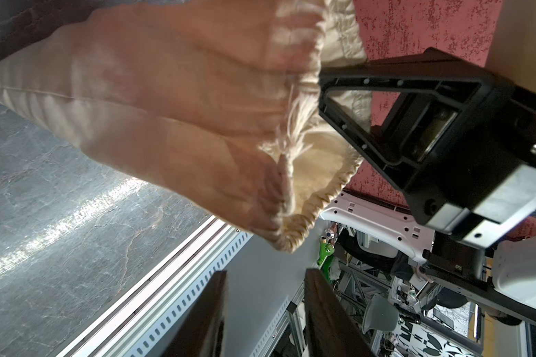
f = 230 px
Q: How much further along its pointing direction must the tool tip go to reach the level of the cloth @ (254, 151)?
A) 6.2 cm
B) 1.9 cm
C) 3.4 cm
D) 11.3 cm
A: B)
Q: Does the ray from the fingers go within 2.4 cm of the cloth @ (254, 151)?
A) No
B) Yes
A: A)
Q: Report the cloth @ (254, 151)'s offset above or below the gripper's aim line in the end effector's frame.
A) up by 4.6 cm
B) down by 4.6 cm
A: A)
